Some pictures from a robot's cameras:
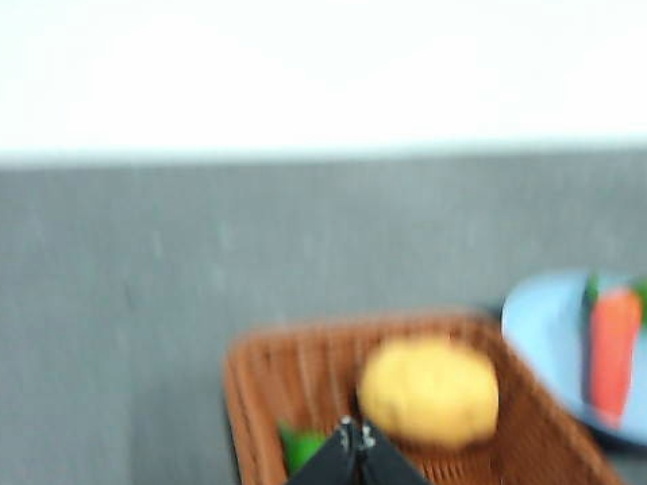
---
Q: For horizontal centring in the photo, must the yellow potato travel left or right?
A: Left
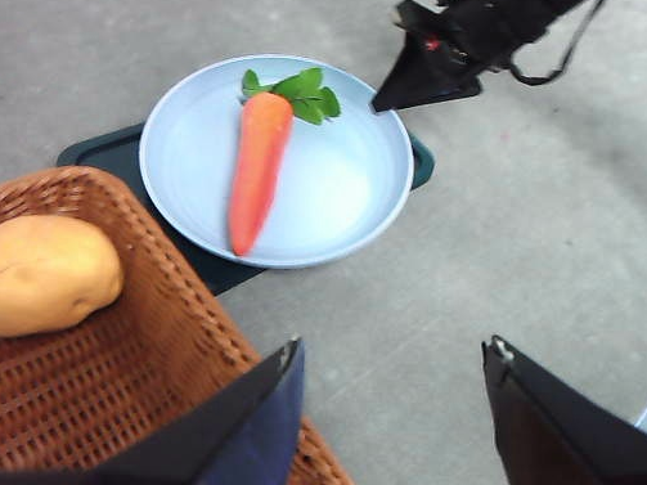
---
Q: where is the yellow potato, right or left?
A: Left
